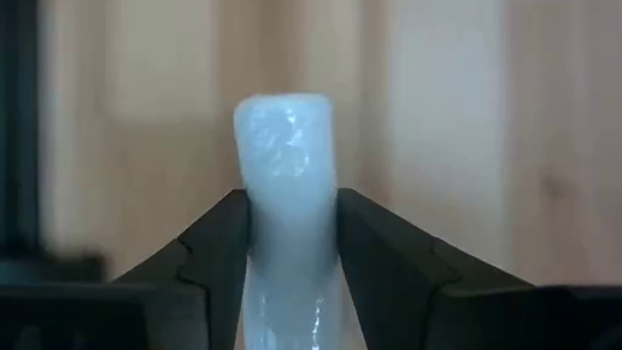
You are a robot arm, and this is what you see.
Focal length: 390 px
Quick one: gripper-relative move to the small white bar at pixel (285,188), all three components? (in centimeters) Leave out the unit. Count right and down and forward as positive. Answer: (0, -1, -1)
